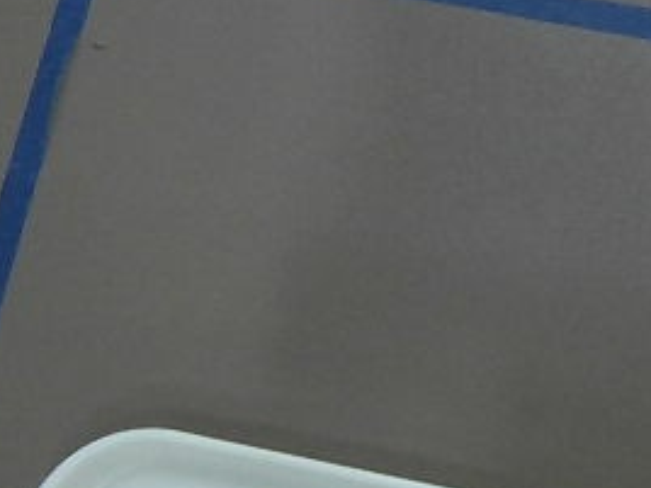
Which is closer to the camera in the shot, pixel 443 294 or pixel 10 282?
pixel 443 294

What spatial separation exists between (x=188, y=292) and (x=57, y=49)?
8.7 centimetres

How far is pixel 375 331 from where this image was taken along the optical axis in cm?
32.7

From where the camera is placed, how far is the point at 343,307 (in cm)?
33.0

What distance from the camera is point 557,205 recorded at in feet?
1.063

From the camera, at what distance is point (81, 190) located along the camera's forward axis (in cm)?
35.0

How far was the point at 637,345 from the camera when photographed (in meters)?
0.313

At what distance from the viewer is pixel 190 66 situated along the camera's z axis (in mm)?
351

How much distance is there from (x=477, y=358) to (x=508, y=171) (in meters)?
0.056

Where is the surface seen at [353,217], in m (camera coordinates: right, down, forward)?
(0.008, -0.008, 0.334)

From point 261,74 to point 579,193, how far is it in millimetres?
103

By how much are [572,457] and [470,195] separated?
8.2 cm

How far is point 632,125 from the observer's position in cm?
32.5

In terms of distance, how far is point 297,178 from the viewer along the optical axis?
33.9 cm

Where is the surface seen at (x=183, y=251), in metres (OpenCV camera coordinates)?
(-0.041, 0.002, 0.341)

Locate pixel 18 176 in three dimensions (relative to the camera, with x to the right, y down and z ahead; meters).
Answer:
(-0.090, -0.020, 0.354)

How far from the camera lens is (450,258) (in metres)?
0.327

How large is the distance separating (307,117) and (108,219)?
6.6 centimetres

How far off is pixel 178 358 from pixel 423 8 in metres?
0.127

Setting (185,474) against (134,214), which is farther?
(134,214)
